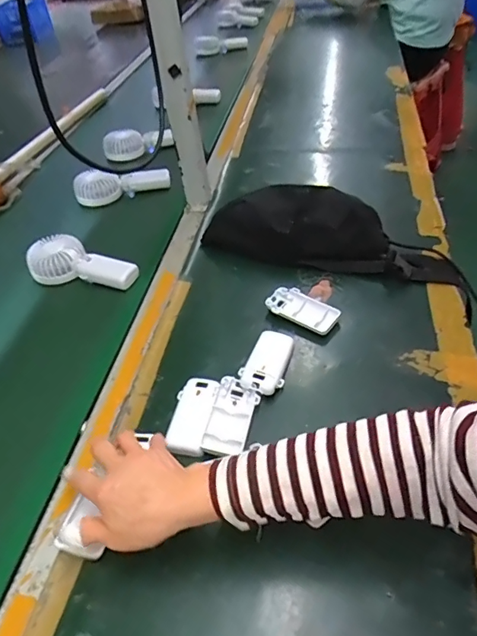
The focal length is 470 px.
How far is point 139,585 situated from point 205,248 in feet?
1.616

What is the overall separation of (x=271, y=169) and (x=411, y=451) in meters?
0.733

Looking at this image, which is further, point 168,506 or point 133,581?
point 133,581

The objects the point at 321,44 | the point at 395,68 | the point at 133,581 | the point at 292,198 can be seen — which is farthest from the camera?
the point at 321,44

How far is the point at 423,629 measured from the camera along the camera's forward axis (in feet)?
1.193

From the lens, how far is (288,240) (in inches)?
28.23

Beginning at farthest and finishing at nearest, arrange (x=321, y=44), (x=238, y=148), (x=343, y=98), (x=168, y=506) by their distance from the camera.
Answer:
(x=321, y=44), (x=343, y=98), (x=238, y=148), (x=168, y=506)

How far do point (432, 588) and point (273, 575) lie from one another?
0.130 meters

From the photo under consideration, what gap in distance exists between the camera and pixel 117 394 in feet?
1.810

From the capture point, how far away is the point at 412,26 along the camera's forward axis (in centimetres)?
235.0

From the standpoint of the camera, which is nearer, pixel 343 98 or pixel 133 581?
pixel 133 581

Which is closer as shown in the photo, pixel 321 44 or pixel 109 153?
pixel 109 153

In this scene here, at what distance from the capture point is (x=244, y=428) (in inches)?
19.76

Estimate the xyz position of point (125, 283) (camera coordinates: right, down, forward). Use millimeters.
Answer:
(-171, -53, 711)

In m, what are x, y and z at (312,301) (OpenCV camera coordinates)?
(0.101, -0.023, 0.639)

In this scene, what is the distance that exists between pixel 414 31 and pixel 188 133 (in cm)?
214.8

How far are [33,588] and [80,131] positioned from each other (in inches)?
52.05

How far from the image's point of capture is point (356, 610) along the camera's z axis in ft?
1.232

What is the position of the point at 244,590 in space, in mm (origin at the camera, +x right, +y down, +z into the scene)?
(5, 223, 385)

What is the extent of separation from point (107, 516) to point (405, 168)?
0.848 m

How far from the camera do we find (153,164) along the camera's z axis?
3.186 ft

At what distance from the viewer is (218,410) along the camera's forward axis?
0.512 metres

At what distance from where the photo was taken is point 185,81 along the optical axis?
0.735 m
